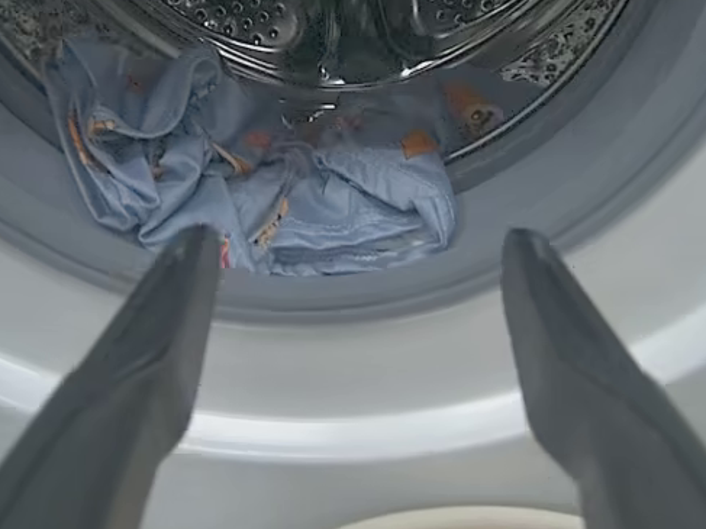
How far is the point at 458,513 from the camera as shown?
391mm

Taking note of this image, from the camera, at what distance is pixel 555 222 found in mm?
292

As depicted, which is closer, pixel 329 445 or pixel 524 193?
pixel 524 193

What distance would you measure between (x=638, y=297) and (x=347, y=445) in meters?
0.17

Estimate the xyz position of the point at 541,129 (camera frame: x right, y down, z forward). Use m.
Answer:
(0.085, -0.061, 0.315)

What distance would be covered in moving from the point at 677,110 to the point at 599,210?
0.170ft

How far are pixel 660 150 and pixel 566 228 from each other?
0.163ft

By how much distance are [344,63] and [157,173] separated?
36.8 centimetres

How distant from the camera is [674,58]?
244 mm

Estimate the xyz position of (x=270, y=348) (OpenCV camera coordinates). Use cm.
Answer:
(-4.1, 4.2, 35.9)

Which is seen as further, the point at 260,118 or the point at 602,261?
the point at 260,118

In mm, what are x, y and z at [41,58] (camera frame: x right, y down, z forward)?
(-163, -108, 369)

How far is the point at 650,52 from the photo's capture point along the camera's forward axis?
0.846ft

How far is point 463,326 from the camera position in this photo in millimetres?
343

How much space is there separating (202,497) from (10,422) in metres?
0.11

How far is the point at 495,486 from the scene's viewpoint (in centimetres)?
39.0

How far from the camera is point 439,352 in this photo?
0.35 meters

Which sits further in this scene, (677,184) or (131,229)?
(131,229)

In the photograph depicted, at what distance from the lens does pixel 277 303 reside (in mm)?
333

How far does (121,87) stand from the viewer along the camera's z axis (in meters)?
0.36

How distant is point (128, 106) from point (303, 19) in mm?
348
